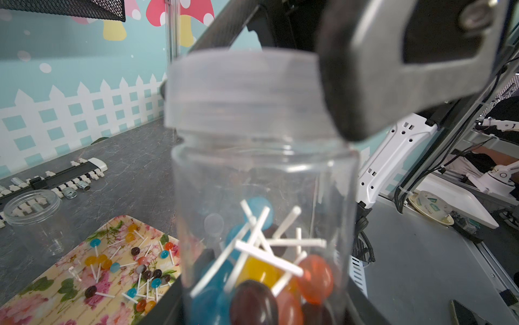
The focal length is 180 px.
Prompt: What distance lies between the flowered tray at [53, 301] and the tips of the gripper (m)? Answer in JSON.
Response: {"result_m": 0.385}

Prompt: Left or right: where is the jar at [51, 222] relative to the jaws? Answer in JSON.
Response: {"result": "left"}

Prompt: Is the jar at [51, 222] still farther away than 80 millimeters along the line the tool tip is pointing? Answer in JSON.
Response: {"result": true}

